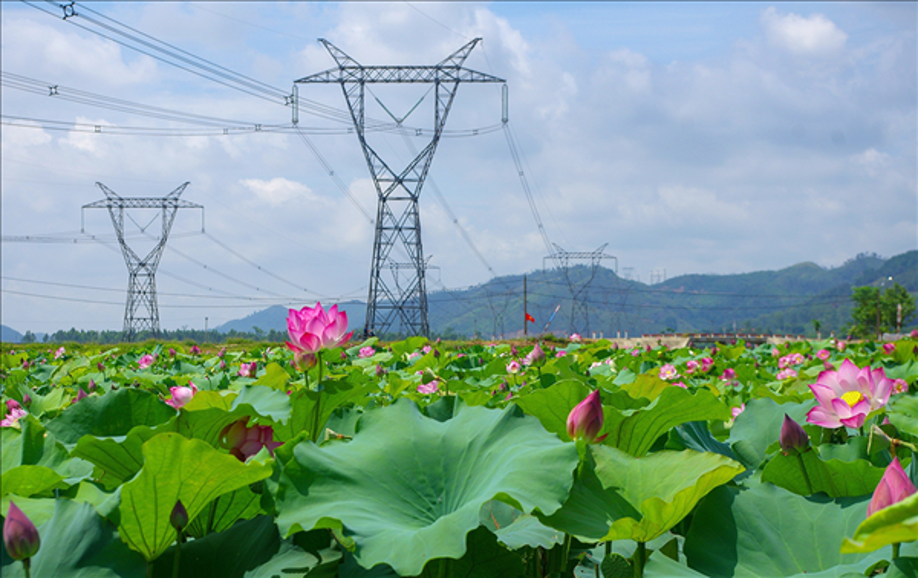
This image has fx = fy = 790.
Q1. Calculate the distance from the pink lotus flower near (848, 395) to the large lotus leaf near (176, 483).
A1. 1.71 metres

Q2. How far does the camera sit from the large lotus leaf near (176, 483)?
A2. 1.93 metres

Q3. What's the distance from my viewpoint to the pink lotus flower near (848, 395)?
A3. 2.03 metres

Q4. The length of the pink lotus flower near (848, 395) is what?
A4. 0.23 metres

